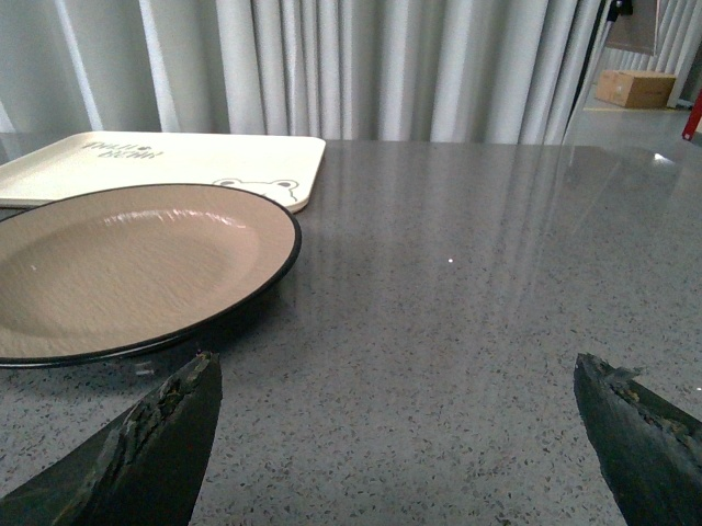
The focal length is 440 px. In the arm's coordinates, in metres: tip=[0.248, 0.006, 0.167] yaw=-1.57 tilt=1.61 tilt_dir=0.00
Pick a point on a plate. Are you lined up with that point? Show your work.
Plate: pixel (113, 273)
Going straight down, the gripper lands: below the image
Error right in the image ~ -0.182 m
Error up in the image ~ 0.199 m
Image right, in the arm's axes = (cos(yaw), sin(yaw)) = (cos(-1.57), sin(-1.57)) = (0.001, -1.000)
Image up, in the arm's axes = (-sin(yaw), cos(yaw)) = (1.000, 0.001)
Move = error right * image right + error up * image up = -0.182 * (0.001, -1.000) + 0.199 * (1.000, 0.001) = (0.199, 0.182) m
New position = tip + move = (0.248, 0.006) + (0.199, 0.182) = (0.447, 0.188) m
Distance to move = sqrt(0.199**2 + 0.182**2) = 0.270 m
Lined up (within 0.02 m)? 0.270 >= 0.02, so no
